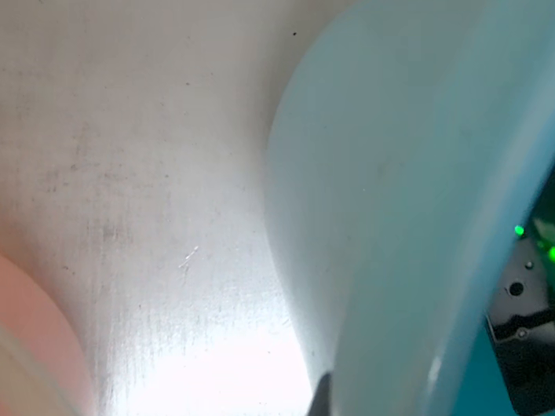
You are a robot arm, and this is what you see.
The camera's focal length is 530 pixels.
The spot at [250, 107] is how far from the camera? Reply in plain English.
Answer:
Maybe 9.5 in.
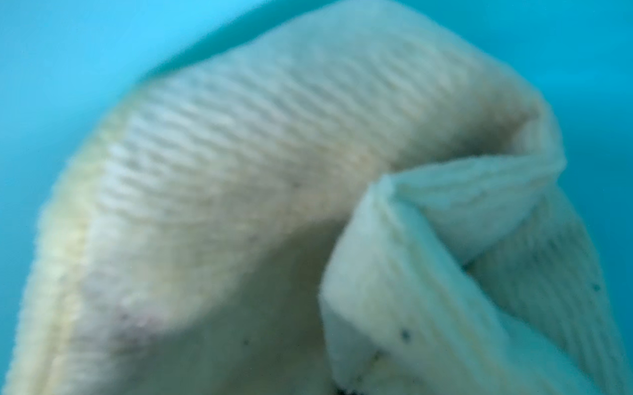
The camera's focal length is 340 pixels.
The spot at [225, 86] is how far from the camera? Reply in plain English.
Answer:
Maybe 2.3 in.
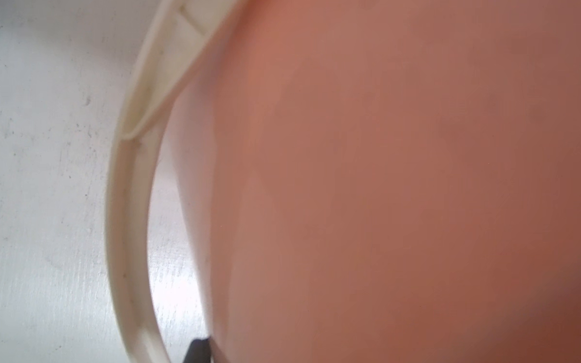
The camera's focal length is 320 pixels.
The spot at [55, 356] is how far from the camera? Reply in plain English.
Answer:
Maybe 8.3 in.
